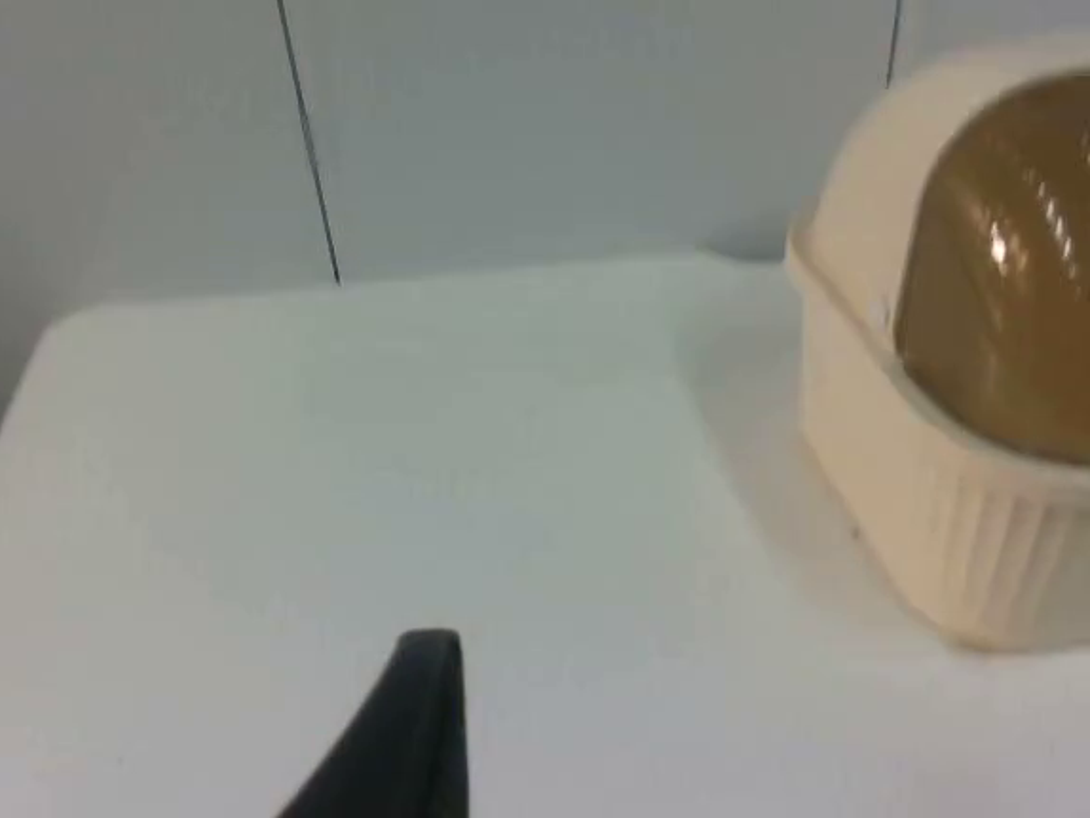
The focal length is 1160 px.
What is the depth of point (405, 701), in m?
0.100
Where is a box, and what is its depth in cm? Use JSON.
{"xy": [939, 475], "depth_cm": 51.4}
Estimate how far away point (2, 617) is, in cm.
63.2
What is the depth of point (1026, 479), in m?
0.481
